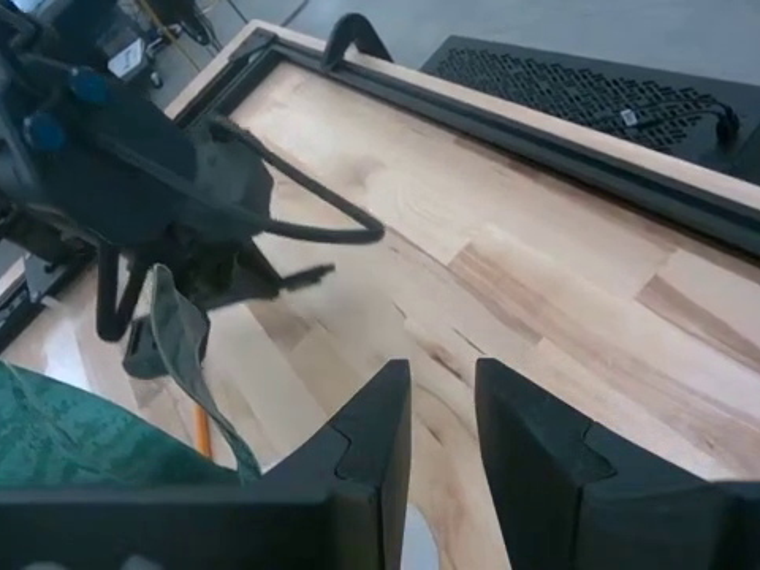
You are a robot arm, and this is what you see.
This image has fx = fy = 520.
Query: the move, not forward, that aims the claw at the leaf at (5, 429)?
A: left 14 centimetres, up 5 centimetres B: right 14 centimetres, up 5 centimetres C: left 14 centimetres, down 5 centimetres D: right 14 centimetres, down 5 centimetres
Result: C
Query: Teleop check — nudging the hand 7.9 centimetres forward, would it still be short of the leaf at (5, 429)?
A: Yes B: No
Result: B
